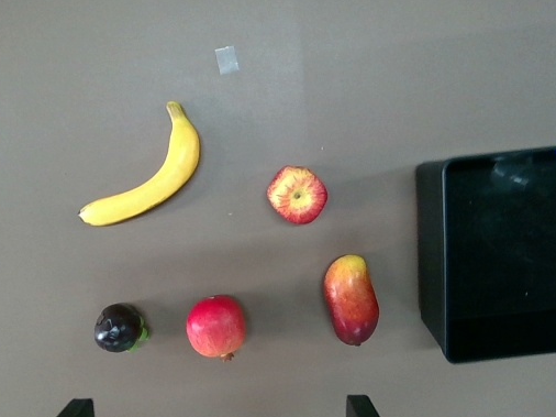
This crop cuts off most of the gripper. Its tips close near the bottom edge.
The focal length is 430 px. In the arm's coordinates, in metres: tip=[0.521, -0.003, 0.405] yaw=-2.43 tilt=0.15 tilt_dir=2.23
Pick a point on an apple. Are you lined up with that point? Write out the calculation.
Apple: pixel (297, 195)
Going straight down, the gripper lands at: (245, 219)
Gap right in the picture ≈ 0.062 m
Gap up in the picture ≈ 0.039 m
Picture right, in the arm's axes = (cos(yaw), sin(yaw)) = (cos(-2.43), sin(-2.43)) = (-0.757, -0.653)
Picture up, in the arm's axes = (-sin(yaw), cos(yaw)) = (0.653, -0.757)
Move = gap right * picture right + gap up * picture up = 0.062 * (-0.757, -0.653) + 0.039 * (0.653, -0.757) = (-0.021, -0.070) m
Goal = tip + move = (0.521, -0.003) + (-0.021, -0.070) = (0.500, -0.073) m
Distance to move = sqrt((-0.021)^2 + (-0.070)^2) = 0.073 m
Lined up (within 0.02 m)? 0.073 >= 0.02, so no
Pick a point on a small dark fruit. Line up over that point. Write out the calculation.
Small dark fruit: pixel (121, 328)
Going straight down, the gripper lands at: (245, 219)
Gap right in the picture ≈ -0.161 m
Gap up in the picture ≈ -0.130 m
Picture right, in the arm's axes = (cos(yaw), sin(yaw)) = (cos(-2.43), sin(-2.43)) = (-0.757, -0.653)
Picture up, in the arm's axes = (-sin(yaw), cos(yaw)) = (0.653, -0.757)
Move = gap right * picture right + gap up * picture up = -0.161 * (-0.757, -0.653) + (-0.130) * (0.653, -0.757) = (0.037, 0.204) m
Goal = tip + move = (0.521, -0.003) + (0.037, 0.204) = (0.558, 0.201) m
Distance to move = sqrt(0.037^2 + 0.204^2) = 0.207 m
Lined up to begin with (within 0.02 m)? 0.207 >= 0.02, so no
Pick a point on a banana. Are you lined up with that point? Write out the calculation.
Banana: pixel (119, 207)
Going straight down, the gripper lands at: (245, 219)
Gap right in the picture ≈ -0.156 m
Gap up in the picture ≈ 0.025 m
Picture right, in the arm's axes = (cos(yaw), sin(yaw)) = (cos(-2.43), sin(-2.43)) = (-0.757, -0.653)
Picture up, in the arm's axes = (-sin(yaw), cos(yaw)) = (0.653, -0.757)
Move = gap right * picture right + gap up * picture up = -0.156 * (-0.757, -0.653) + 0.025 * (0.653, -0.757) = (0.134, 0.083) m
Goal = tip + move = (0.521, -0.003) + (0.134, 0.083) = (0.655, 0.080) m
Distance to move = sqrt(0.134^2 + 0.083^2) = 0.158 m
Lined up (within 0.02 m)? 0.158 >= 0.02, so no
